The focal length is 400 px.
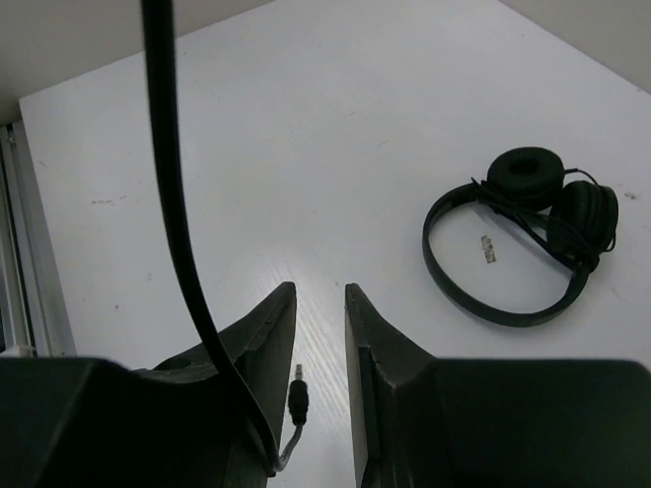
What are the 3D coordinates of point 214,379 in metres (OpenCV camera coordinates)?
(-0.018, 0.021, 0.061)

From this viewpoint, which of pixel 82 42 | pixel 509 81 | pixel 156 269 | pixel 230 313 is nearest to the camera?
pixel 230 313

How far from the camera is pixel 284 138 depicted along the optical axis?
0.483 m

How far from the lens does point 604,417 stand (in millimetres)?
31

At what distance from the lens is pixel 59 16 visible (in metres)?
0.515

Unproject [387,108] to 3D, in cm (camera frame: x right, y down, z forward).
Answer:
(6.6, -16.6, 49.9)

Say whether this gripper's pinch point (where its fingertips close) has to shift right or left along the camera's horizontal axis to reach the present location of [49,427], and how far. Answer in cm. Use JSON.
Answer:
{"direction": "left", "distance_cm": 1.6}

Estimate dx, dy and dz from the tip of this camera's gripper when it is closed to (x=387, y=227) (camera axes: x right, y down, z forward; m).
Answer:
(0.059, -0.033, 0.259)

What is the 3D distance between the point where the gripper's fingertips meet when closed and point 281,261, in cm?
25.1

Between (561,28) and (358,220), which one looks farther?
(561,28)

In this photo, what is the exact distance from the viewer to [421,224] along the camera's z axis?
40.7 centimetres

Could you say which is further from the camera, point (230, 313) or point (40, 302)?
point (40, 302)

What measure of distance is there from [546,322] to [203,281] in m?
0.318

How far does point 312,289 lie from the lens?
37.8cm

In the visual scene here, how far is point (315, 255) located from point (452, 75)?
31.5 centimetres

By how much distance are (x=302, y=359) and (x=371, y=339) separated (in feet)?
0.881

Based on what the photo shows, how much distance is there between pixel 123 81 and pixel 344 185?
376mm

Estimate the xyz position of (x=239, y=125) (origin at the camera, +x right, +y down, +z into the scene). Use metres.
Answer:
(-0.119, -0.145, 0.501)

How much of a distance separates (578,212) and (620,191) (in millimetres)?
122

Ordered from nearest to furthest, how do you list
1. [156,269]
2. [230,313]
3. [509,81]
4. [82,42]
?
[230,313]
[156,269]
[509,81]
[82,42]

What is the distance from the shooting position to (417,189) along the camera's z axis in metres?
0.430

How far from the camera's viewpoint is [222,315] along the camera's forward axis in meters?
0.371

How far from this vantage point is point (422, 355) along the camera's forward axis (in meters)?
0.083

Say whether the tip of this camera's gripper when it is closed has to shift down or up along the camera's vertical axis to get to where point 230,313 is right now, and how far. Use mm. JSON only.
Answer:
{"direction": "down", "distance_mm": 48}

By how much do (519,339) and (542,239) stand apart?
10.5 cm

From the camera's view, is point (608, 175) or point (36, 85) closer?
point (608, 175)

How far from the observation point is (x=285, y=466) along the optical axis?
0.986 ft
